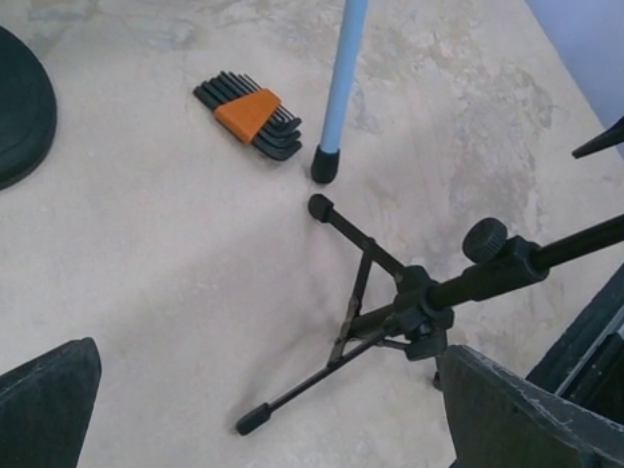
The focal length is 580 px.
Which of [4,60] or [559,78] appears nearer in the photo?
[4,60]

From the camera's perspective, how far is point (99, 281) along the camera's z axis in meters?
0.318

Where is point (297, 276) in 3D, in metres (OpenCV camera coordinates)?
(-0.010, 0.029, 0.389)

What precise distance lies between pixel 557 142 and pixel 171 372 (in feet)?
1.616

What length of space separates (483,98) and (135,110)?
0.358m

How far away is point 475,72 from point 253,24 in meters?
0.252

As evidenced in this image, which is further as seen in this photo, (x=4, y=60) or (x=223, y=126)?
(x=223, y=126)

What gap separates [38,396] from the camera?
0.358 feet

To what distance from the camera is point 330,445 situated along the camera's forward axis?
1.173ft

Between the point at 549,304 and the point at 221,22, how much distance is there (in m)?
0.371

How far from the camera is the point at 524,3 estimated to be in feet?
2.288

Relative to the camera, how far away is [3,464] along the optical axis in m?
0.096

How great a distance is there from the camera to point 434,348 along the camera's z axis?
0.319 metres

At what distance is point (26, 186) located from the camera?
315 mm

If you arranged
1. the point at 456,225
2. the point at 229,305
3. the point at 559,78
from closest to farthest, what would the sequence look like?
the point at 229,305, the point at 456,225, the point at 559,78

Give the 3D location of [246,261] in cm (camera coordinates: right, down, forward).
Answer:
(-4.3, 1.8, 37.3)

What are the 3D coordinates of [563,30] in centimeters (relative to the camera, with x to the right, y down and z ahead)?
(31.6, -25.6, 74.1)

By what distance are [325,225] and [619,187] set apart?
423 mm

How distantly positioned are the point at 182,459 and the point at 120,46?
0.262 m

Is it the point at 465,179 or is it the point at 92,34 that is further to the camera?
the point at 465,179

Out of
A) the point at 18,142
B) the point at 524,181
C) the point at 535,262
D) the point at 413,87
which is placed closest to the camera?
the point at 535,262

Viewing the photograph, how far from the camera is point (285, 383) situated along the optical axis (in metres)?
0.357

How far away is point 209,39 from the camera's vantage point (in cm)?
42.2
